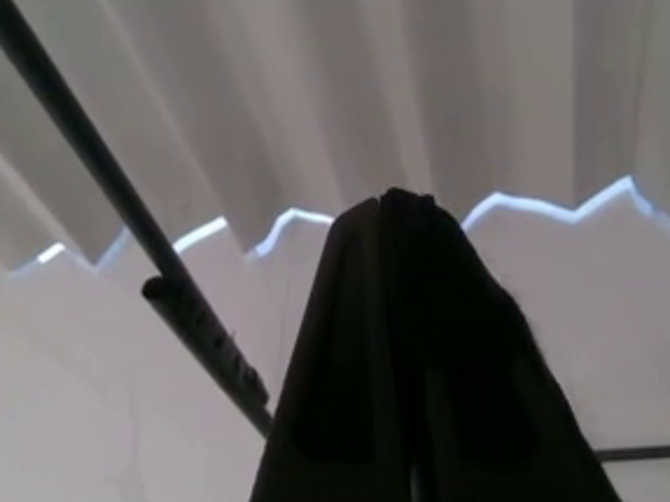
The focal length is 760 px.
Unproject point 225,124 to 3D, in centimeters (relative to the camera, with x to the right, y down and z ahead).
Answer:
(-19.0, -21.9, 131.2)

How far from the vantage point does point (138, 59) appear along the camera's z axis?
1.167m

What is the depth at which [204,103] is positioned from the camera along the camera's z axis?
1.266m

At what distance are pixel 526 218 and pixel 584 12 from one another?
0.469 metres

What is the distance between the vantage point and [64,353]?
1525 millimetres

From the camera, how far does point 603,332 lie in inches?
51.96

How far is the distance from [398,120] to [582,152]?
13.04 inches

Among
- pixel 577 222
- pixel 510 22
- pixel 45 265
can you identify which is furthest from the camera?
pixel 45 265

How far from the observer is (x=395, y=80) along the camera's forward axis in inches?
47.72

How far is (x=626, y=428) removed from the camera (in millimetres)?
1225

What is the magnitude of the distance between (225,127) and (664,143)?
29.65 inches

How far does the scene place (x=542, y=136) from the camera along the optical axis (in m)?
1.316

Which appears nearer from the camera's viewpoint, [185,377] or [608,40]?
[608,40]

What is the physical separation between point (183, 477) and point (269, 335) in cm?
30.3

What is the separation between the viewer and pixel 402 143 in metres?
1.346

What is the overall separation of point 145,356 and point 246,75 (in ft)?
1.964

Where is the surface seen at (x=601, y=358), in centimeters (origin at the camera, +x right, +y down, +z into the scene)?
(45.5, 18.3, 129.6)

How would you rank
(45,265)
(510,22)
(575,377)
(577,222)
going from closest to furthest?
(510,22) → (575,377) → (577,222) → (45,265)

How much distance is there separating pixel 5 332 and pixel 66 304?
0.142 meters

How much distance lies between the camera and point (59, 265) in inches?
64.85

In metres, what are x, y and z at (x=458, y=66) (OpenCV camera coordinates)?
(0.197, -0.293, 1.200)
